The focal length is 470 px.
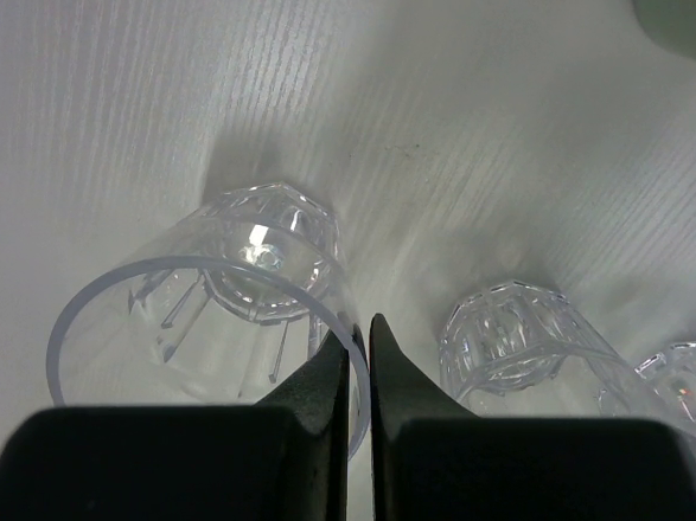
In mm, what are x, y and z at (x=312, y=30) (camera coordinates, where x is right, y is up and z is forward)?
(-12, 80, 162)

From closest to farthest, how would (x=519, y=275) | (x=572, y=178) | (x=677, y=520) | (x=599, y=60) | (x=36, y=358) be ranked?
(x=677, y=520) → (x=599, y=60) → (x=572, y=178) → (x=519, y=275) → (x=36, y=358)

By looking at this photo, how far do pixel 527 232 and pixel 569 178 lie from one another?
2.8 cm

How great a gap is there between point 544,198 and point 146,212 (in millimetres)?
165

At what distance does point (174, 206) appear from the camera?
0.639ft

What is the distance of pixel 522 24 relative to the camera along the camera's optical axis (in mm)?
159

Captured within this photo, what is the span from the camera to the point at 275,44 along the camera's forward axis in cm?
16.5

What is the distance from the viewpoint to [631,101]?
0.169 meters

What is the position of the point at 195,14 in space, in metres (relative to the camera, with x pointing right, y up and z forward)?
(-0.052, 0.084, 0.161)

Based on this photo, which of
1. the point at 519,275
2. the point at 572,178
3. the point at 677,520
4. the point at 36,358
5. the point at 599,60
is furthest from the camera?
the point at 36,358

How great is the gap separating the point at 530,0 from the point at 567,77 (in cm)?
3.0

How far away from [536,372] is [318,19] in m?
0.186

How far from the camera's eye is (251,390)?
223mm

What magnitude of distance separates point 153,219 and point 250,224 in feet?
0.153

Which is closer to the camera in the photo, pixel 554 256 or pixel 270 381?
pixel 554 256

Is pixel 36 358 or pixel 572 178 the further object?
pixel 36 358

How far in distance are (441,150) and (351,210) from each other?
43 millimetres

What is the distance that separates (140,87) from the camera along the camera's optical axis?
0.567ft

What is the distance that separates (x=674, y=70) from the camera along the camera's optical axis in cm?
16.4

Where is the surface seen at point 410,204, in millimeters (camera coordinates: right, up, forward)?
(26, 23, 191)

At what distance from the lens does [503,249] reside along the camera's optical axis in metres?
0.200

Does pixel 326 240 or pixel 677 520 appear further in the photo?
pixel 326 240

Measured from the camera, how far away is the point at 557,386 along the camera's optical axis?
23.2cm
